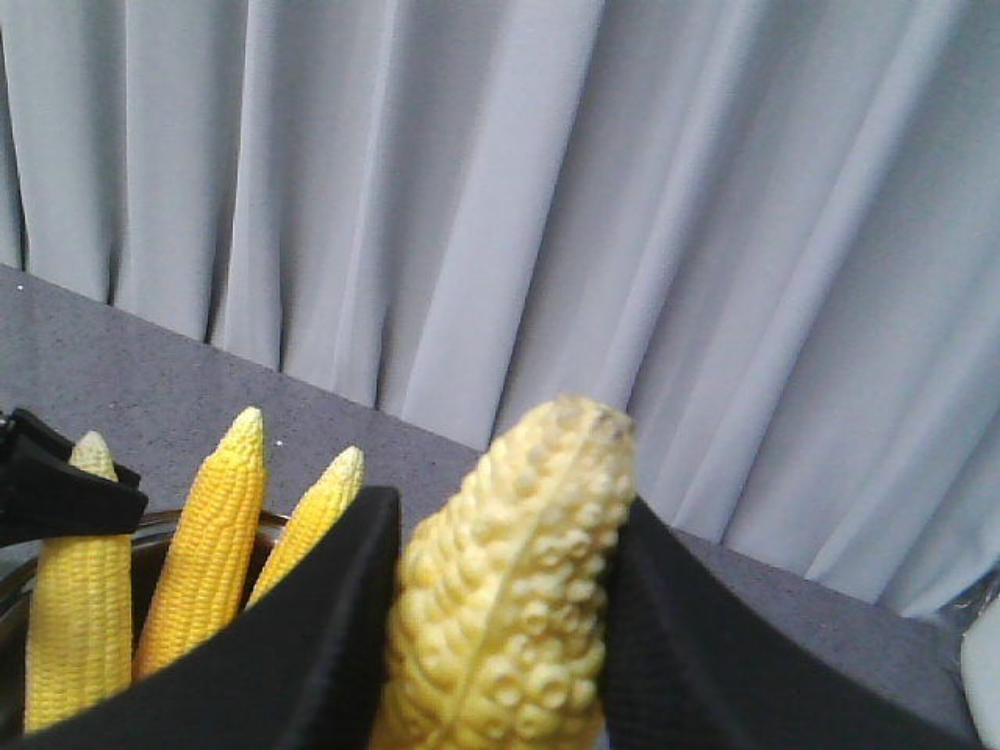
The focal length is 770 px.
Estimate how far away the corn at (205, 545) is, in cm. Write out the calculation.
Real span ≈ 4.4 cm
Edge pixels: (174, 535), (247, 559)
Span in the image = √((247 − 174)² + (559 − 535)²) = 77 px
Distance = focal length × real span / span in the image = 770 × 4.4 / 77 = 44.0 cm
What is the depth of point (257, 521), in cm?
47.7
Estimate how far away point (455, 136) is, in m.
0.690
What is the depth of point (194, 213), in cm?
81.0
